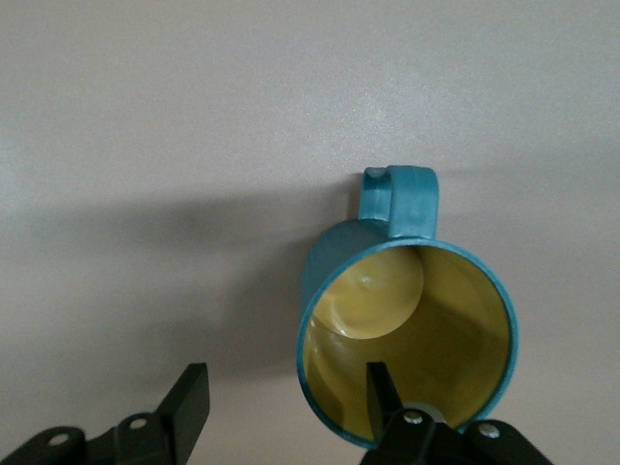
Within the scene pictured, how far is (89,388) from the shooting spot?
0.235 metres

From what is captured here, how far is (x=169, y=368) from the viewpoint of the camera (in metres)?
0.235

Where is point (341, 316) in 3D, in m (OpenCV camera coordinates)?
(0.018, 0.049, 0.226)

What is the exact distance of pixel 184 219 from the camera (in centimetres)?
22.1

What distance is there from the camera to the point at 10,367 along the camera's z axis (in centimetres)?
23.2

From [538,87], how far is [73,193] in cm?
26.7

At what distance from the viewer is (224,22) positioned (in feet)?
0.675

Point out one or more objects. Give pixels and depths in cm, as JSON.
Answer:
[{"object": "cup", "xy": [406, 324], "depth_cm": 22.3}]

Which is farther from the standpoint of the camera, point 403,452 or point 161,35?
point 161,35

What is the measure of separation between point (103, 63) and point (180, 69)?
0.041 metres

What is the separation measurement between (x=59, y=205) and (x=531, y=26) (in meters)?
0.279

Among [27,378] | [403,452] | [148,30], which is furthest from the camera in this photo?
[27,378]

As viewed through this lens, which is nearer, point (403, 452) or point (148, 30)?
point (403, 452)

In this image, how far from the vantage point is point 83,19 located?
0.204 m

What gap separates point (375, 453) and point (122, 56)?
0.220 m

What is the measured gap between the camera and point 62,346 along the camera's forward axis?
0.231 m

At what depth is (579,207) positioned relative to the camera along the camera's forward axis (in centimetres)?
22.5

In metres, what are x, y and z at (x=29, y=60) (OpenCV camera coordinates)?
(-0.149, -0.092, 0.207)
